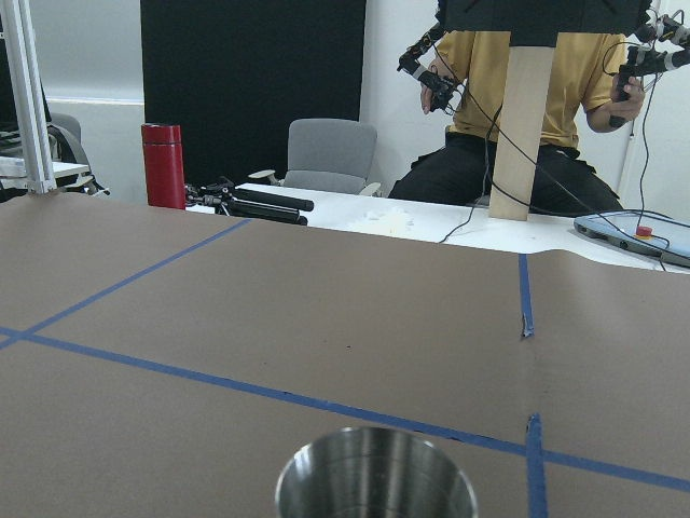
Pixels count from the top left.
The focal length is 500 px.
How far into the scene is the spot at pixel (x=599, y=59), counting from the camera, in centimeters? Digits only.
148.5
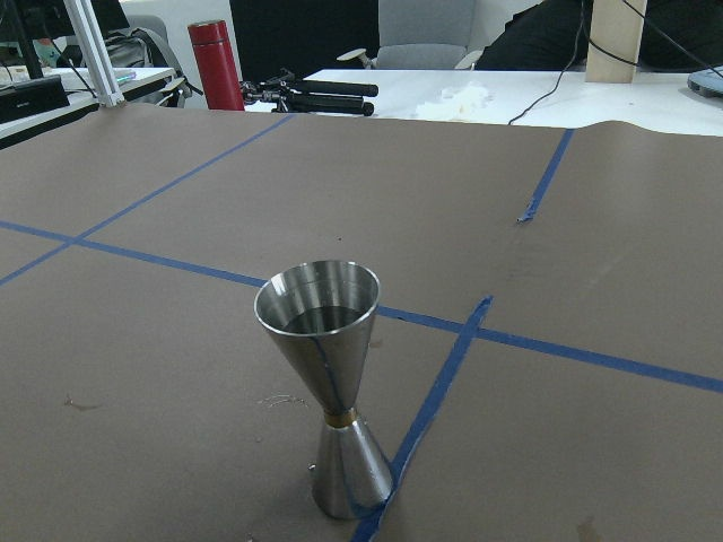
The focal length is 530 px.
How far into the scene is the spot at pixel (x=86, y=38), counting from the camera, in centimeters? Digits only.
87.0
